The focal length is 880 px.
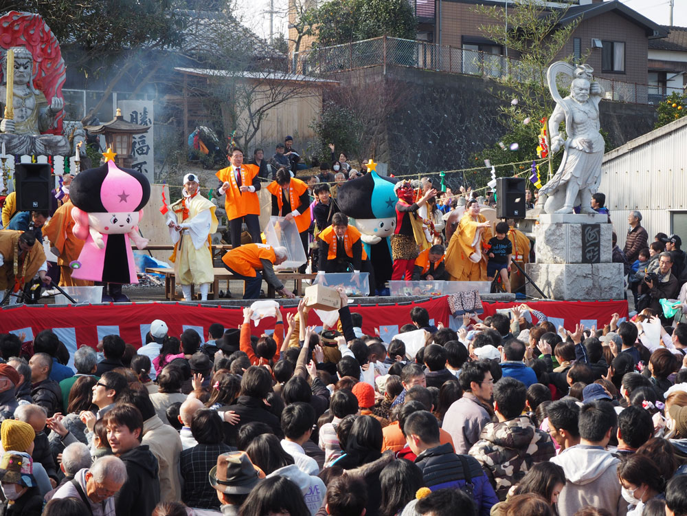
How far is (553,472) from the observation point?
380cm

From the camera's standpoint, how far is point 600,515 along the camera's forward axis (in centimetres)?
326

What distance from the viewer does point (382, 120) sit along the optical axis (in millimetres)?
24953

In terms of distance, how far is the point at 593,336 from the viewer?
8070 millimetres

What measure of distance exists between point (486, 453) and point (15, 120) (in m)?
15.1

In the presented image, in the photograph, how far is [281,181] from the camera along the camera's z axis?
478 inches

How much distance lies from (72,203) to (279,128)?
1404 cm

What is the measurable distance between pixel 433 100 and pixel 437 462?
22.6 m

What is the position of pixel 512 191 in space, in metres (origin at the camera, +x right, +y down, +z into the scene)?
(2.45, -0.96, 12.75)

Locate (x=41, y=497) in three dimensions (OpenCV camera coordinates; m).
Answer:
(-1.37, 1.09, 3.99)

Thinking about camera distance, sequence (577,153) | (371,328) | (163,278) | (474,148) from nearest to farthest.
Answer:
1. (371,328)
2. (577,153)
3. (163,278)
4. (474,148)

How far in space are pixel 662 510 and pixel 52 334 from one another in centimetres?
486

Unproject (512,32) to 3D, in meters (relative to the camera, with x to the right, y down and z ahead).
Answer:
(5.13, -6.82, 26.67)

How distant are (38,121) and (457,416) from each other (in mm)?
14888

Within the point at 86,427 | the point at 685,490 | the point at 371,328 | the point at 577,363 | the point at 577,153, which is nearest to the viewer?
the point at 685,490

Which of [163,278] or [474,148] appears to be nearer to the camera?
[163,278]

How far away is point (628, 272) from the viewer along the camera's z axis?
14.1m

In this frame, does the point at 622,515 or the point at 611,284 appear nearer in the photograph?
the point at 622,515

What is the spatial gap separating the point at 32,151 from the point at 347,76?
1101 cm

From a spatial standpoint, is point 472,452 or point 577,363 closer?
point 472,452

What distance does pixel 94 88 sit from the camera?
2214 cm

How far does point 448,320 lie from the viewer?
11.1 meters

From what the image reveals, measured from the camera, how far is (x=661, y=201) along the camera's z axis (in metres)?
18.2
